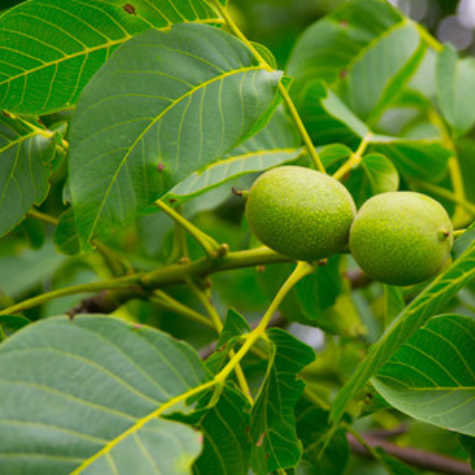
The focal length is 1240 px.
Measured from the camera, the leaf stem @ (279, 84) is 21.4 in away.
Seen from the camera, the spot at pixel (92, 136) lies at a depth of 20.0 in.
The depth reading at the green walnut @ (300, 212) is 21.6 in.
